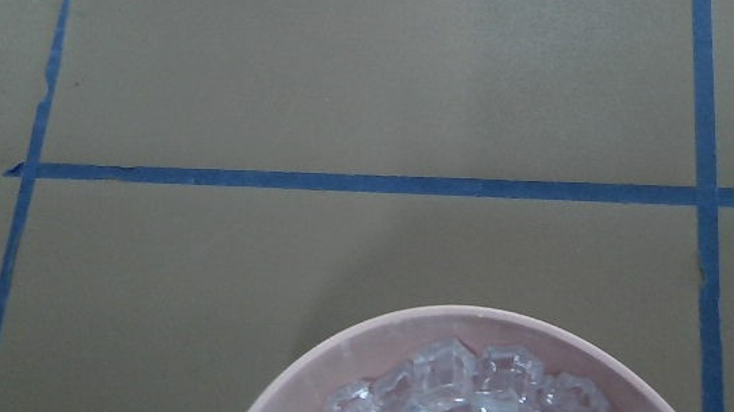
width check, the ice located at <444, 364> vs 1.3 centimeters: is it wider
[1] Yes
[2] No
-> 1
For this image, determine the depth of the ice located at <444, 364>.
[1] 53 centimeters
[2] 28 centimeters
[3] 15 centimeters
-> 2
